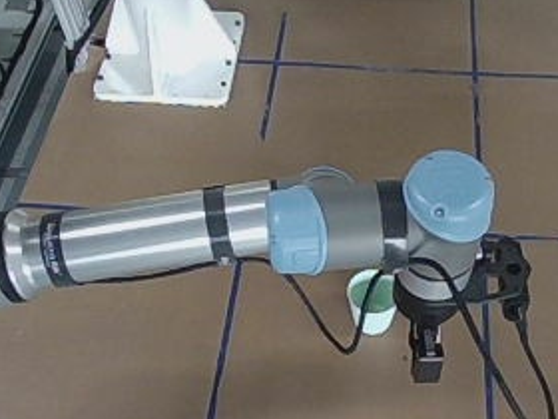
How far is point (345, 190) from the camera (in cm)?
63.5
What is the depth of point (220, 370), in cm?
109.5
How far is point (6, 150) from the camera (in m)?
2.431
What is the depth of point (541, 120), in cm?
139.8
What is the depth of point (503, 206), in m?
1.269
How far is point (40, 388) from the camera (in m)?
1.080
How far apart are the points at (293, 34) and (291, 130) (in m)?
0.275
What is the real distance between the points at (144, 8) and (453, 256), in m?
0.924
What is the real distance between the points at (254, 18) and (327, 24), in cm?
15.8
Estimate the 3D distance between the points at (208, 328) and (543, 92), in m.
0.798
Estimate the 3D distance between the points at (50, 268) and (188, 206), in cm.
14.8
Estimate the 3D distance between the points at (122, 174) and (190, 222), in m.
0.637
